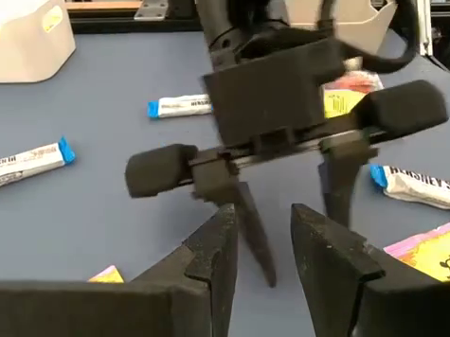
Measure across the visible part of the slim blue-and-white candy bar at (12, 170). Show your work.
Real size: about 2.2 cm
Endpoints: (8, 157), (16, 180)
Apparent size = sqrt((16 - 8)^2 + (180 - 157)^2) = 24 px
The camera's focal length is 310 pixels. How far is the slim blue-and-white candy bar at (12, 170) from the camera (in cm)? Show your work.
Depth = focal length * real size / apparent size = 310 * 2.2 / 24 = 28.4 cm
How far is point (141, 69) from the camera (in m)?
0.420
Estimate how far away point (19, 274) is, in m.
0.207
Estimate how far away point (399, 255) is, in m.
0.208
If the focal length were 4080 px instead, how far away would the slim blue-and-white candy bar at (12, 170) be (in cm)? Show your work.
Depth = focal length * real size / apparent size = 4080 * 2.2 / 24 = 374.0 cm
